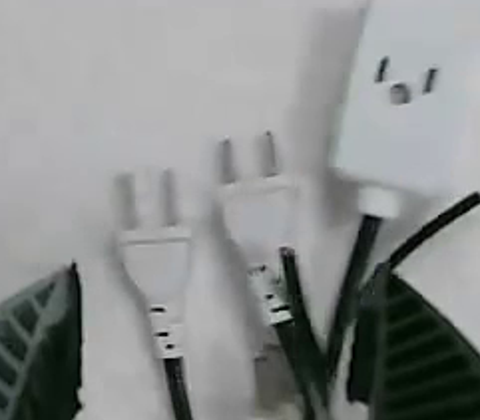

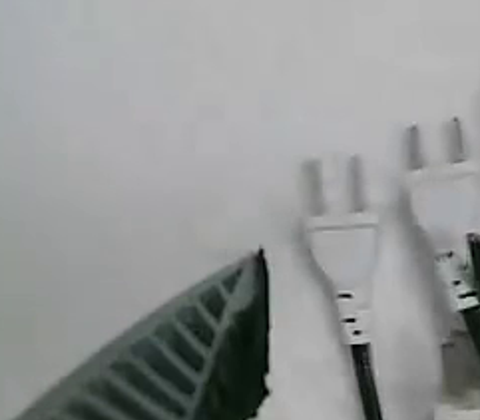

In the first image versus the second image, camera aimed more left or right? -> right
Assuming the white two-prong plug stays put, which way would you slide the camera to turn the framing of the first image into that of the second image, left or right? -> left
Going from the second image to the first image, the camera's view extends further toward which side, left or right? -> right
